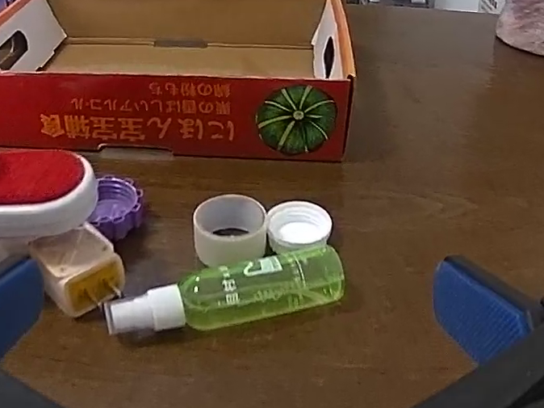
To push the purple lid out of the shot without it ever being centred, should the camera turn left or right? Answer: right
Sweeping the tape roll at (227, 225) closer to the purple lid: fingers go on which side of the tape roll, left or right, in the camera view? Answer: right
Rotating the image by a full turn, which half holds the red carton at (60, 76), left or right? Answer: left
